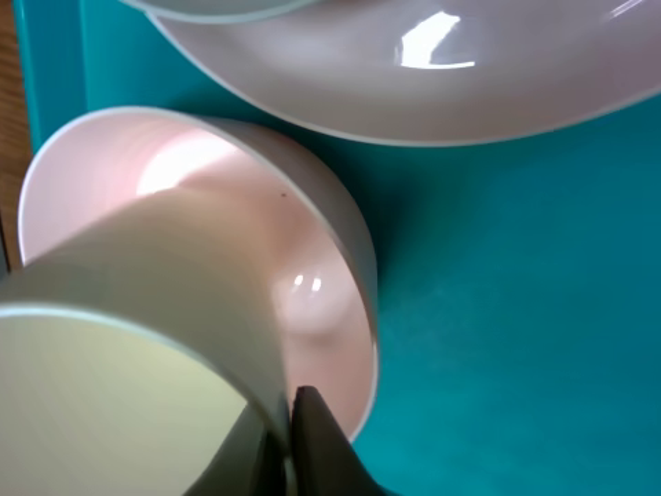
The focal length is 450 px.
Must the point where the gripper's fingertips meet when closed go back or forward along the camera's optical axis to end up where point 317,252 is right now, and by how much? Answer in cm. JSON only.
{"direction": "forward", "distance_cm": 5.7}

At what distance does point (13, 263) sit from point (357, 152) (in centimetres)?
20.4

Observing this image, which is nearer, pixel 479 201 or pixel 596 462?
pixel 479 201

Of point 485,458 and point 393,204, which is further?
point 485,458

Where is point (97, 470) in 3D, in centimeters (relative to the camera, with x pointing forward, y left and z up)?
(10.4, 5.7, -5.5)

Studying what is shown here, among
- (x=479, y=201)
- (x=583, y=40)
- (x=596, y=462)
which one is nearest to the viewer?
(x=583, y=40)

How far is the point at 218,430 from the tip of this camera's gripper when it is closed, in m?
0.033

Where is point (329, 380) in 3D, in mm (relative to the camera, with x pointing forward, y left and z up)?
(147, 1, -43)

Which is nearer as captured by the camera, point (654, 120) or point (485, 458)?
point (654, 120)

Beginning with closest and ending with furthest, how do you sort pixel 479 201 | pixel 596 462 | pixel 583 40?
pixel 583 40
pixel 479 201
pixel 596 462

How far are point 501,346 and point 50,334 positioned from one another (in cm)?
13.4

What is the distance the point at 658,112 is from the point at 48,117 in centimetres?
19.1

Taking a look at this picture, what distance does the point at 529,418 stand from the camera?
0.525 feet

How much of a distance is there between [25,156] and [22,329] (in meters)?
0.134

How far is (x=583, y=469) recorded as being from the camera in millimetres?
162

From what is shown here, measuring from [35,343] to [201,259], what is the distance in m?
0.045

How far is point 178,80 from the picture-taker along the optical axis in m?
0.149

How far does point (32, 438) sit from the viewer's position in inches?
3.76

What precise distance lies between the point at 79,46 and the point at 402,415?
185 millimetres

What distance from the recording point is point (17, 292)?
0.219ft

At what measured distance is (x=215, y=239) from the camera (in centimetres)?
11.0

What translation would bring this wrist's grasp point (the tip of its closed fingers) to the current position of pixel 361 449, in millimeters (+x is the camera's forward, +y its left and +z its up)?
(98, -23, -52)

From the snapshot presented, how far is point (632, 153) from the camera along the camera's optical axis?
0.119m

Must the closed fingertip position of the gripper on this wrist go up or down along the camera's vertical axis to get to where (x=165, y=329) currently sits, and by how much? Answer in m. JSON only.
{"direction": "up", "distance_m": 0.022}

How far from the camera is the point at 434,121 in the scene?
0.109 meters

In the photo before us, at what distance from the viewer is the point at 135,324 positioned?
0.065 meters

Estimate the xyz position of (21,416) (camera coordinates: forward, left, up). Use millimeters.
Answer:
(94, 70, -38)
